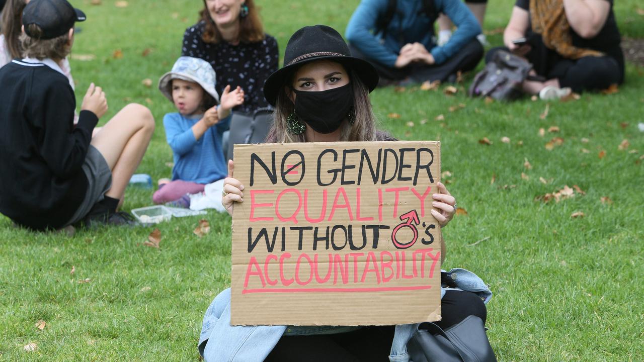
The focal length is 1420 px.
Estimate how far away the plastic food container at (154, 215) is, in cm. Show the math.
Endpoints: (135, 218), (171, 211)
Real size ≈ 26.4 cm
Size in pixels = √((171 − 135)² + (218 − 211)²) = 37 px
Depth = focal length × real size ÷ size in pixels = 1420 × 26.4 ÷ 37 = 1013.2 cm
